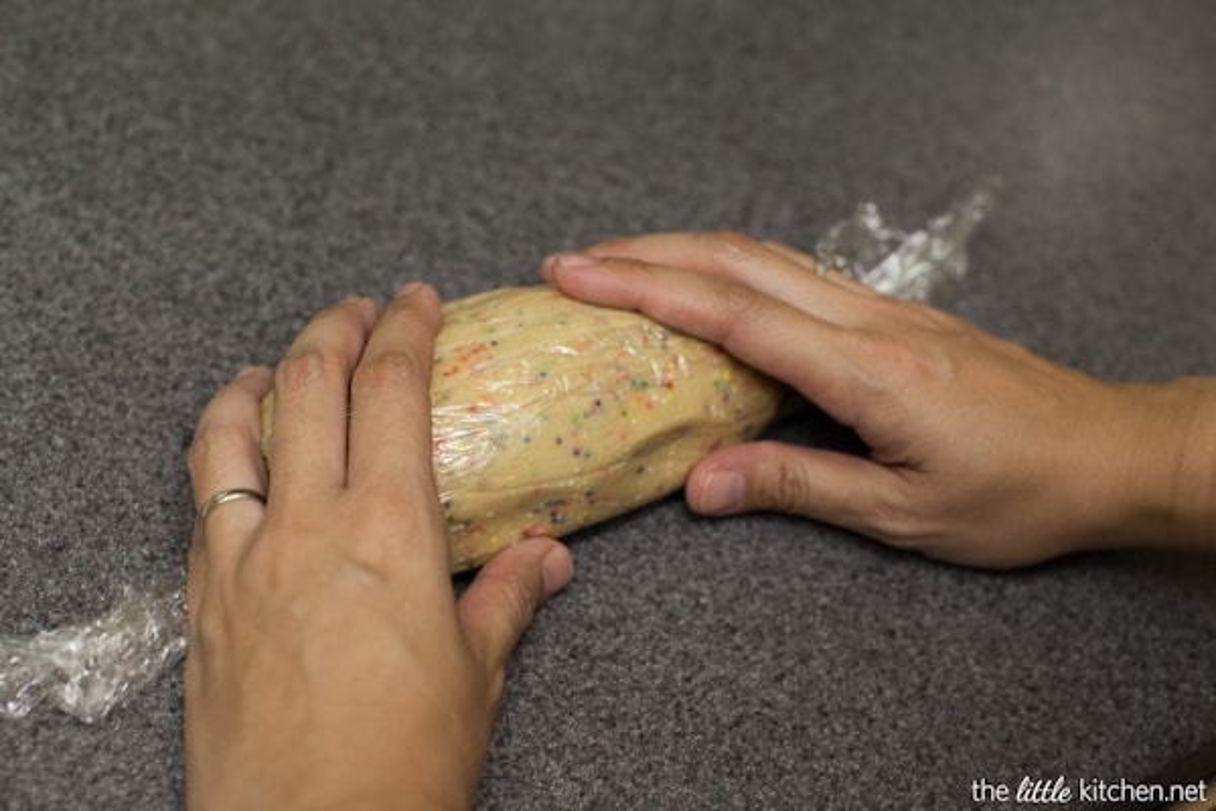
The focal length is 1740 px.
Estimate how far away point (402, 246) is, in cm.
54.2
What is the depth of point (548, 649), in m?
0.471
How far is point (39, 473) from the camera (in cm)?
46.8
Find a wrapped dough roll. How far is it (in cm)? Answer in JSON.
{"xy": [570, 416], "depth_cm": 45.3}
